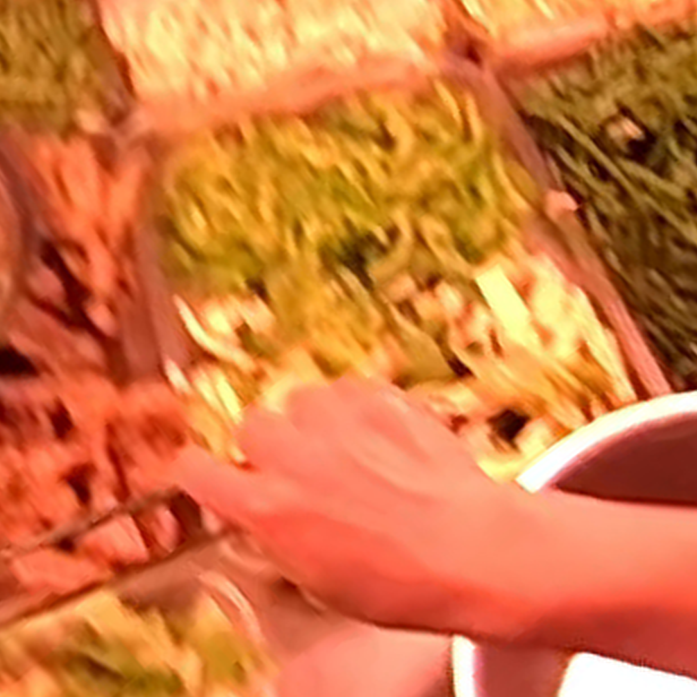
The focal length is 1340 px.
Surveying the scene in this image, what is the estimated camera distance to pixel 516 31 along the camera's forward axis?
3.113 ft

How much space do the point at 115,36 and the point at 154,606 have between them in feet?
1.44

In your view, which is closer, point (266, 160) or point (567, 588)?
point (567, 588)

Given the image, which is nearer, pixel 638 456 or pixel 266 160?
pixel 638 456

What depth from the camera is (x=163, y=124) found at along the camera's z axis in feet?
2.91

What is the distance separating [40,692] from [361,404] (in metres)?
0.21

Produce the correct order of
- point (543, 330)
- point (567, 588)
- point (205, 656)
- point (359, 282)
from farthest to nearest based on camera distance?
point (359, 282)
point (543, 330)
point (205, 656)
point (567, 588)

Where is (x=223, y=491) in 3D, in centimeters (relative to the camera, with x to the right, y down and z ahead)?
(-4.8, 5.5, 51.9)

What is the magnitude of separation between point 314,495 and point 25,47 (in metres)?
0.56

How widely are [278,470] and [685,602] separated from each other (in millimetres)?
152

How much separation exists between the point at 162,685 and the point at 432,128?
1.477ft

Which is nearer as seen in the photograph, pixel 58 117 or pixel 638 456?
pixel 638 456

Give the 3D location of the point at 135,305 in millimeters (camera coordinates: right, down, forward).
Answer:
(-130, -27, 821)

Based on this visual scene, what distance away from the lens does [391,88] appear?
92.0 centimetres

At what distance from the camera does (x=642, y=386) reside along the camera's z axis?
2.463ft

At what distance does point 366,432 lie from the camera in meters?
0.49

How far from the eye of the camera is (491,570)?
470 mm

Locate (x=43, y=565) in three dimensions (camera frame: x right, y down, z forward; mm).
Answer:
(-152, 108, 678)

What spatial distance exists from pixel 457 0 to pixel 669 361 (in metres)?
0.34

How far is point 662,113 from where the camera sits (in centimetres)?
87.3

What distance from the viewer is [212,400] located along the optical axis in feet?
2.42

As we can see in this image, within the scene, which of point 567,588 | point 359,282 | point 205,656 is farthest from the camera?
point 359,282

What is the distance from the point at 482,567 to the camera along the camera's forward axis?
1.547 feet
